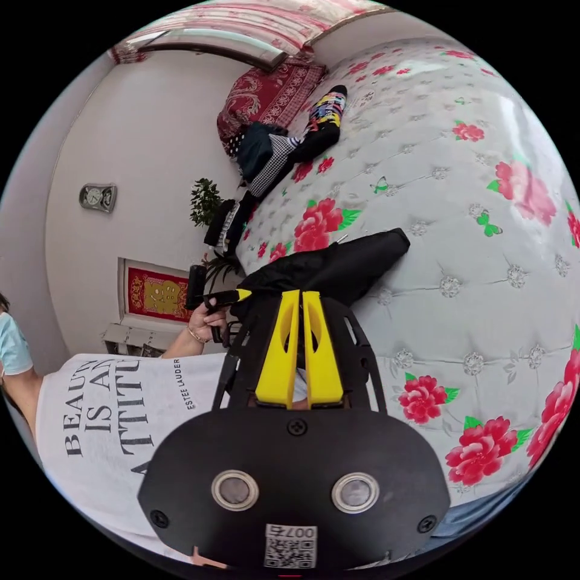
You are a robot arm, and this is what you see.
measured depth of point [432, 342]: 173 millimetres
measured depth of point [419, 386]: 171 millimetres
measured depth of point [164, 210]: 1141 millimetres
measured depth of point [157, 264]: 1357 millimetres
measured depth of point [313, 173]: 472 millimetres
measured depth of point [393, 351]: 215 millimetres
